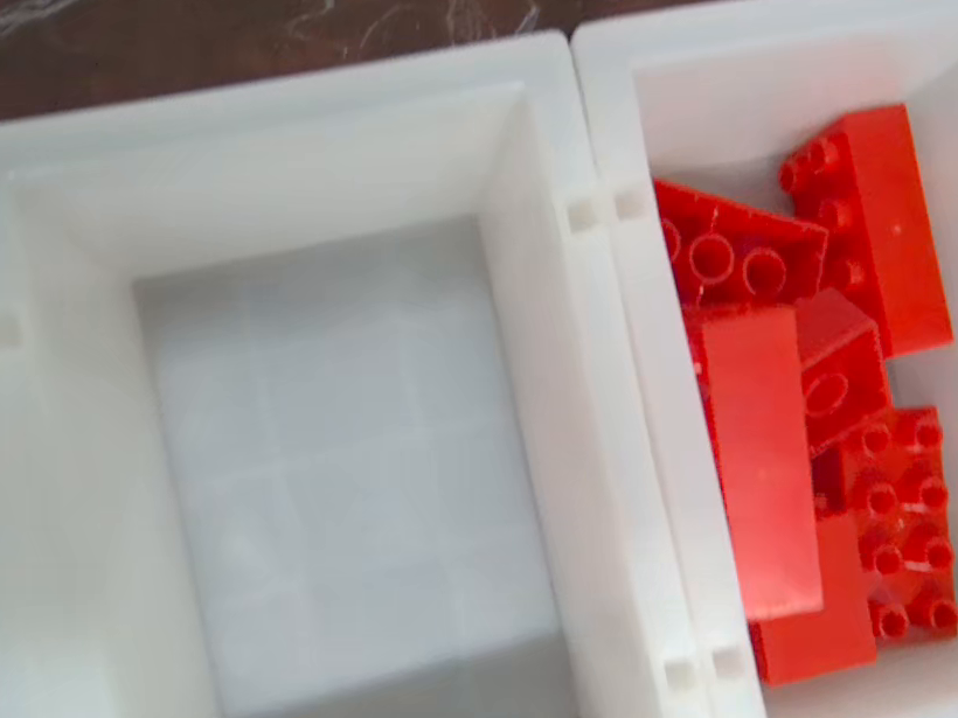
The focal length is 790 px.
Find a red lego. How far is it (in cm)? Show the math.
Location: (743, 341)
Edge pixels: (739, 309), (777, 616)
Span in pixels = √((777 − 739)² + (616 − 309)²) = 309 px
True span ≈ 6.3 cm
Distance from the camera = focal length × true span ÷ span in pixels = 790 × 6.3 ÷ 309 = 16.1 cm
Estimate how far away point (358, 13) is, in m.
0.23
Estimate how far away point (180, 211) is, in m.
0.17
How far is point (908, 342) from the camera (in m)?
0.21
